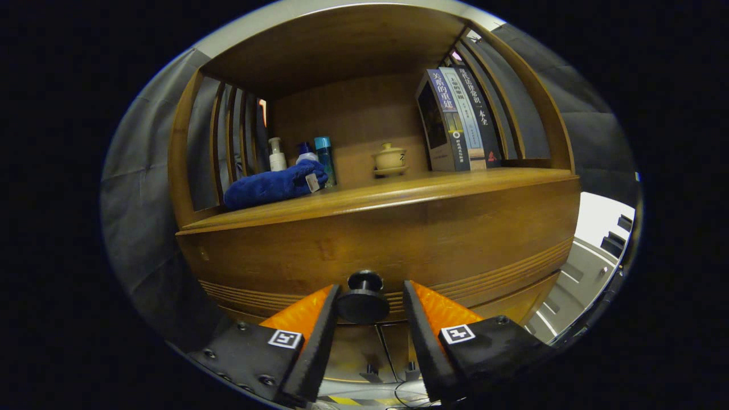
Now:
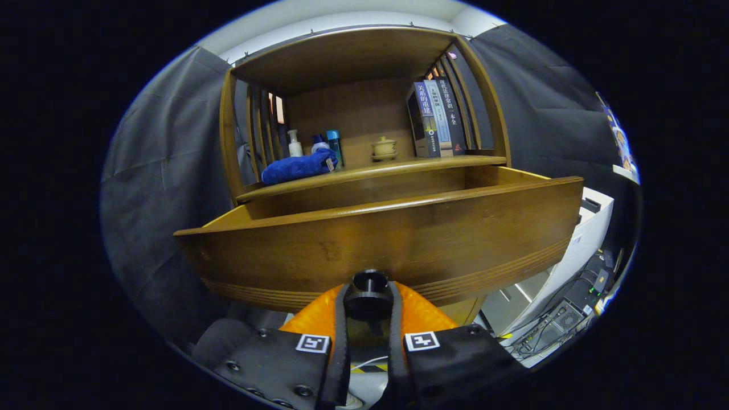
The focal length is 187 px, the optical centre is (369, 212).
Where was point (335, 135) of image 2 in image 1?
[325, 143]
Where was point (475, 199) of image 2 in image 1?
moved
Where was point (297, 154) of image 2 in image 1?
[279, 167]
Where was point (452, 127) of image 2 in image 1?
[483, 128]
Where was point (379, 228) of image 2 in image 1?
moved
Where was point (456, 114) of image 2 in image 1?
[486, 112]
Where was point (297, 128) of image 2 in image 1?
[280, 136]
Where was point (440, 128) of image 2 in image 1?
[468, 130]
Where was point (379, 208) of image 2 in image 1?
moved
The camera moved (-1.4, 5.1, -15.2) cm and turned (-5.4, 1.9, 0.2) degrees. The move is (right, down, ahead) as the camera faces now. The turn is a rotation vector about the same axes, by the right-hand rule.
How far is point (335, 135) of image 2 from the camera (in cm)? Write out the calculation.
Match in image 1: (325, 143)
Lens distortion: too large to triangulate
Depth by eye ≈ 56.3 cm
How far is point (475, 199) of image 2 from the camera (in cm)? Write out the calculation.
Match in image 1: it moved, so can't triangulate
Depth by eye ≈ 12.9 cm
